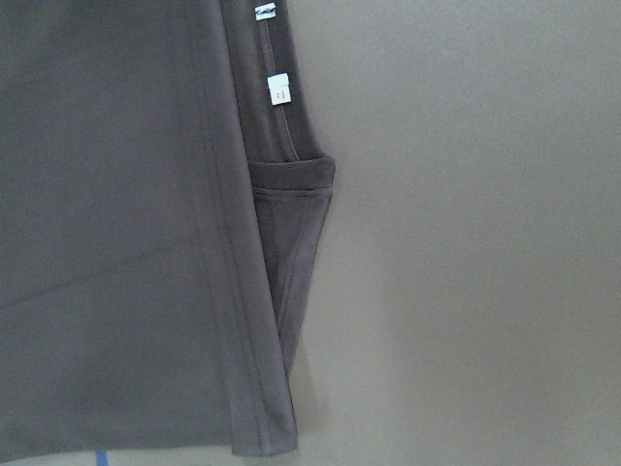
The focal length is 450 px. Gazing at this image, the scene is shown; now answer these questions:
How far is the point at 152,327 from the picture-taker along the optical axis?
0.302 meters

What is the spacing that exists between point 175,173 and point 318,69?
0.385ft

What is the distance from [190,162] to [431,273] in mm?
171

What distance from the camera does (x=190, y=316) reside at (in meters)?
0.295

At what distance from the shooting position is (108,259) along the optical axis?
0.315 metres

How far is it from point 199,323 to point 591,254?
230 millimetres

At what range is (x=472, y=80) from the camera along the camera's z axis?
0.828 ft

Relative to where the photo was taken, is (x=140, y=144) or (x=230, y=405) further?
(x=140, y=144)

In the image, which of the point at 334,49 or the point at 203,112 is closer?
the point at 334,49

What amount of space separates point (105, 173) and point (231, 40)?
13.0 centimetres

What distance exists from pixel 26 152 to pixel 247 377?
0.245m

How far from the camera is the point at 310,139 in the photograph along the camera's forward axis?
10.89 inches

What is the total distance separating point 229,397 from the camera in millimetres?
282

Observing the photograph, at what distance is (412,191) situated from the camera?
25.8 centimetres

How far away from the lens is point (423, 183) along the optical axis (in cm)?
25.7

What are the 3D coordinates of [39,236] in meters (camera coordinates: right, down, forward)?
(-0.204, 0.004, 0.336)

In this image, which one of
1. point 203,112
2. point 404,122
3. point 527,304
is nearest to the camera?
point 527,304

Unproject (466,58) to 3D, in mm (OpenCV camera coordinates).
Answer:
(88, -98, 254)

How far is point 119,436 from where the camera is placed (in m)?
0.304

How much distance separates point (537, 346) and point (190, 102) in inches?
10.11

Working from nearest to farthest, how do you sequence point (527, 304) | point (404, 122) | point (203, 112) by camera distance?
1. point (527, 304)
2. point (404, 122)
3. point (203, 112)

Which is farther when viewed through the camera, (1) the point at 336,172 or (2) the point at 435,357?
(1) the point at 336,172

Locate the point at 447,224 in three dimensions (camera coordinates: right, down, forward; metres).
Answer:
(0.076, -0.004, 0.251)
